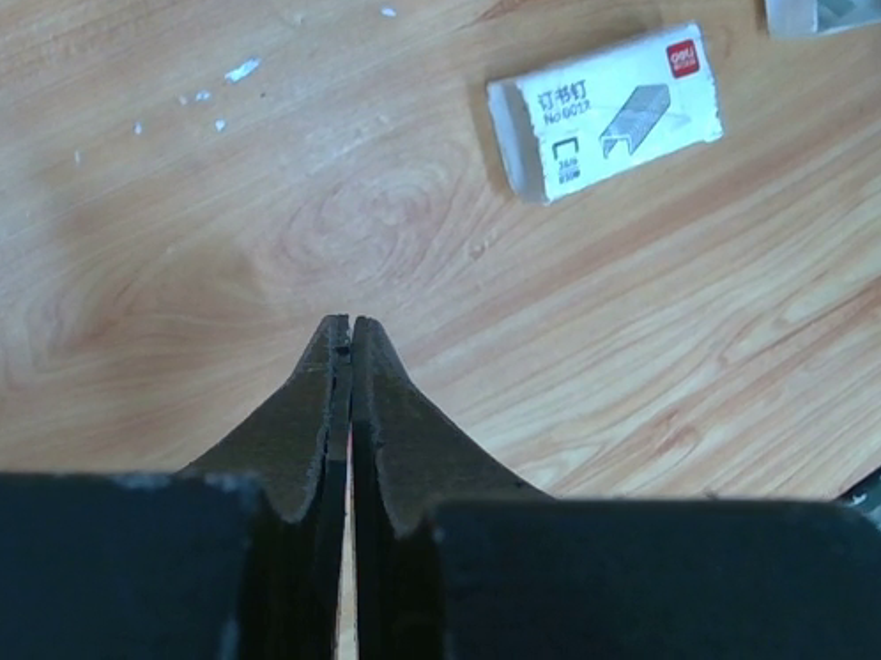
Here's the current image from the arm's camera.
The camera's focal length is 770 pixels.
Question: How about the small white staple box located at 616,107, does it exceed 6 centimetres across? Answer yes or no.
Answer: no

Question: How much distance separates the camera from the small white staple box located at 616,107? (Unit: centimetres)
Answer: approx. 18.7 centimetres

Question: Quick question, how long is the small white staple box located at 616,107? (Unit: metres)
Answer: approx. 0.057 metres

